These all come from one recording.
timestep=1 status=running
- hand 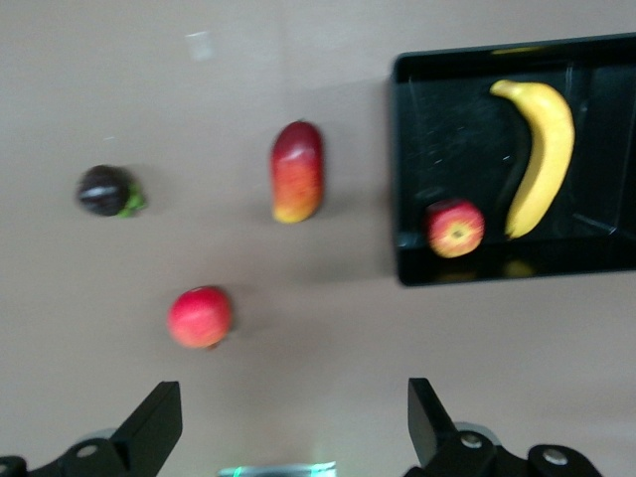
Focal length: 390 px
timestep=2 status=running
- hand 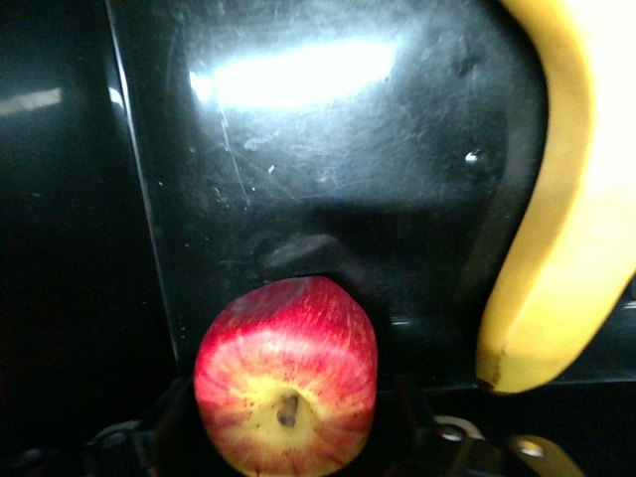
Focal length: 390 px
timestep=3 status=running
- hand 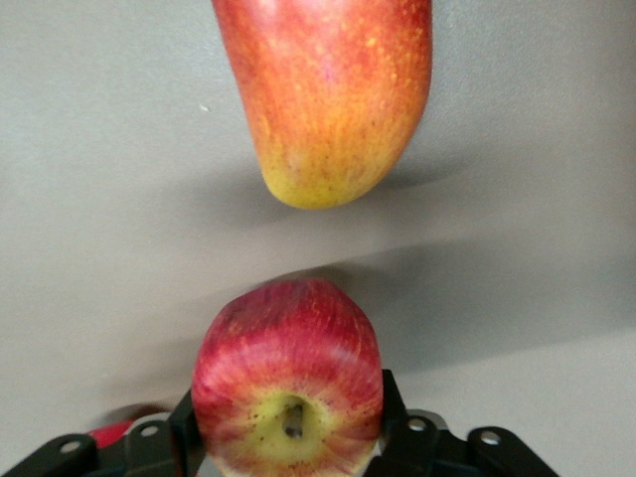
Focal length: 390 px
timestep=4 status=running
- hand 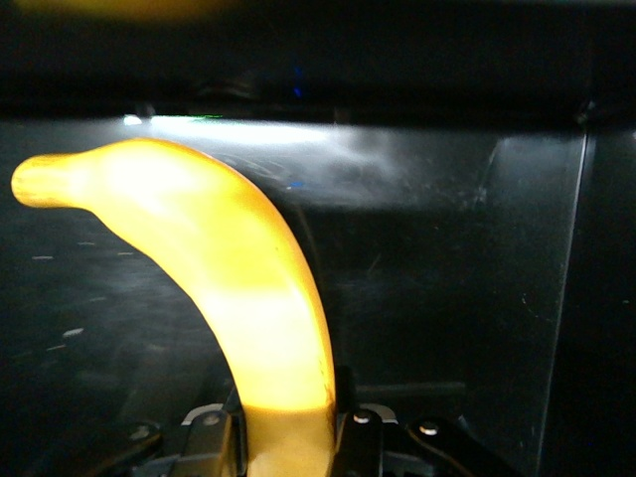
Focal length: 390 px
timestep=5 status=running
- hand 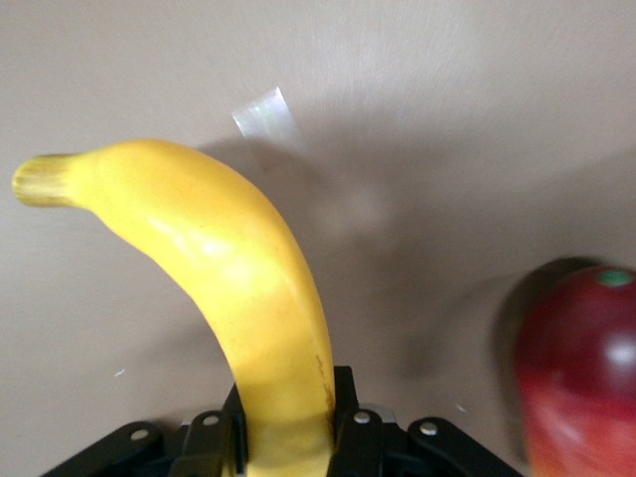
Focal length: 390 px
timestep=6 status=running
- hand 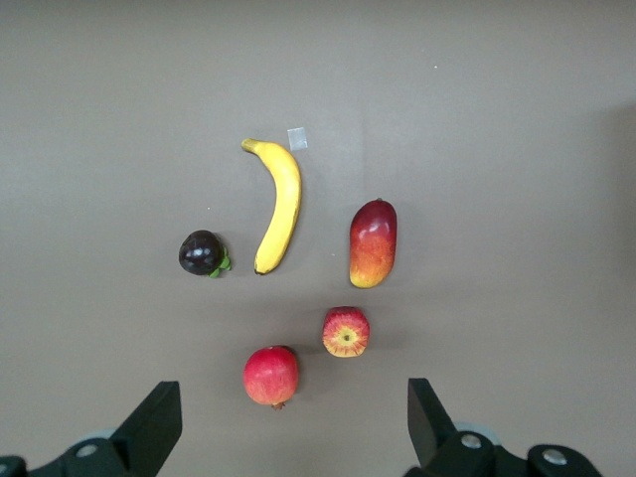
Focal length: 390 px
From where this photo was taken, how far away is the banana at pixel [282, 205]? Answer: ~20.6 in
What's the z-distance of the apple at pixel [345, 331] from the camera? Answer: ~20.0 in
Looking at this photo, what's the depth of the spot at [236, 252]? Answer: ~22.2 in
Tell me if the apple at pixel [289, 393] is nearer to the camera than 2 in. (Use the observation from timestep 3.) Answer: nope
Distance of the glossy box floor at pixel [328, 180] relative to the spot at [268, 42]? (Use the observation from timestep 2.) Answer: ~2.4 in
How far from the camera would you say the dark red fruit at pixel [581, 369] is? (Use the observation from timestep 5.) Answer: ~5.6 in
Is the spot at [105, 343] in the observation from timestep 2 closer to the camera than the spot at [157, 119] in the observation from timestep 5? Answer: yep
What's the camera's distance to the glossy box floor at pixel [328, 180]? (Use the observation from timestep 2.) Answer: ~6.6 in
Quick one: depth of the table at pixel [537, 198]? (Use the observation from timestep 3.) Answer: ~6.3 in
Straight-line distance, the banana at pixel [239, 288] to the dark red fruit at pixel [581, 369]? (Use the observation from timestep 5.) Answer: ~5.0 in
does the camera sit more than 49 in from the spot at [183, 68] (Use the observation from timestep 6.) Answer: nope
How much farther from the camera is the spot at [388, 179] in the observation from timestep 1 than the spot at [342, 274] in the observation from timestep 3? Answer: 12.5 in
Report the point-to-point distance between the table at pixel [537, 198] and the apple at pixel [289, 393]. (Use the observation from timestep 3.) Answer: ~5.0 in
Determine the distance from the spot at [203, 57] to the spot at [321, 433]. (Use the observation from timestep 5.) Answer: ~6.1 in
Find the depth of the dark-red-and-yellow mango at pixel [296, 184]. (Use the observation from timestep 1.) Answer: ~17.3 in
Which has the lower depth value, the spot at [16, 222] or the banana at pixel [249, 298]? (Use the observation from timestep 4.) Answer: the banana at pixel [249, 298]
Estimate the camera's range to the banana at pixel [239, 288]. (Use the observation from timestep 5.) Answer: ~4.3 in
